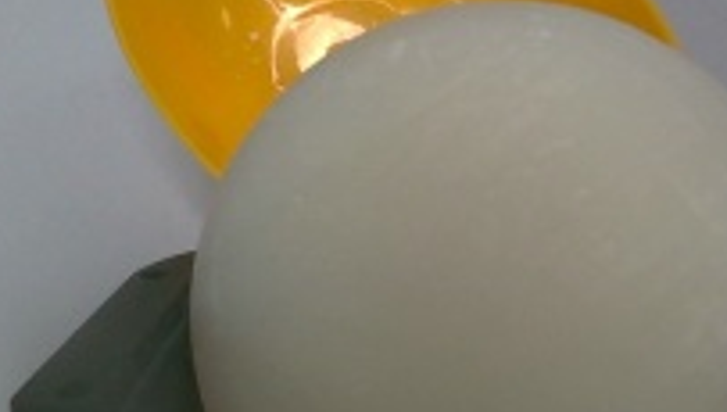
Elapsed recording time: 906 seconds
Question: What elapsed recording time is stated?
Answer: 906 seconds

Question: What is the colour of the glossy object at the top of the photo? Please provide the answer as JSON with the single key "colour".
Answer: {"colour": "yellow-orange"}

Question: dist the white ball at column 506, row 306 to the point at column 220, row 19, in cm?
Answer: Approx. 12.5 cm.

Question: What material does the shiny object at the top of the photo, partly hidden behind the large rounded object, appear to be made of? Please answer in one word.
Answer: Plastic

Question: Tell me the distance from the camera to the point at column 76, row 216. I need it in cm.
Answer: Approx. 20.6 cm.

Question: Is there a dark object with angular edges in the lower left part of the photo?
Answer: Yes, there is.

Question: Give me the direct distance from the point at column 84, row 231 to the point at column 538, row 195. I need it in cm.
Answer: Approx. 16.2 cm.

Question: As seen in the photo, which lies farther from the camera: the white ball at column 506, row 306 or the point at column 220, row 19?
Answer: The point at column 220, row 19.

